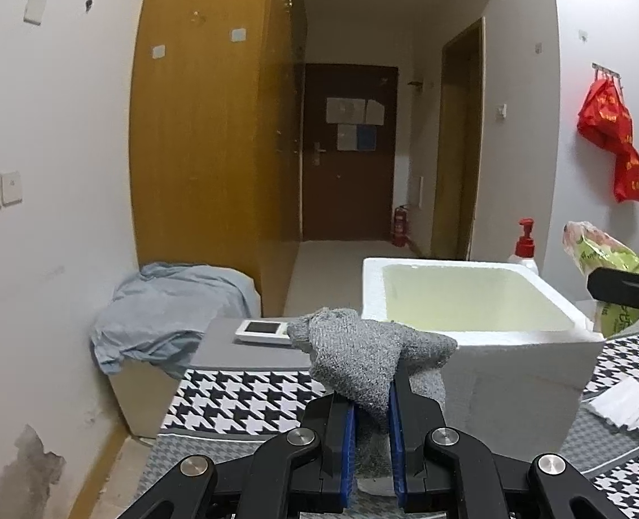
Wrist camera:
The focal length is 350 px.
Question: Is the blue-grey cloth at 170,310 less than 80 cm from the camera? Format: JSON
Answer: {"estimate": false}

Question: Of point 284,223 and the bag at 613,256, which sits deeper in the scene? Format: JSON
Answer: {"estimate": "point 284,223"}

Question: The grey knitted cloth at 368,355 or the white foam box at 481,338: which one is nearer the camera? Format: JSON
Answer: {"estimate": "grey knitted cloth"}

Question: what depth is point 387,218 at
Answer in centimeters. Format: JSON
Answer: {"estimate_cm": 397.6}

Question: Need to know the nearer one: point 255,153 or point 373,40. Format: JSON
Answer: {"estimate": "point 255,153"}

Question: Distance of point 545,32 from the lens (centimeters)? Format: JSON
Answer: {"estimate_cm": 111.8}

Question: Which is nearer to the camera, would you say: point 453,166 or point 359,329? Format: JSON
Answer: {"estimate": "point 359,329"}

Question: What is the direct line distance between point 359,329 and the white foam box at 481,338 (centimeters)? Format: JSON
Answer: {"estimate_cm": 12.4}

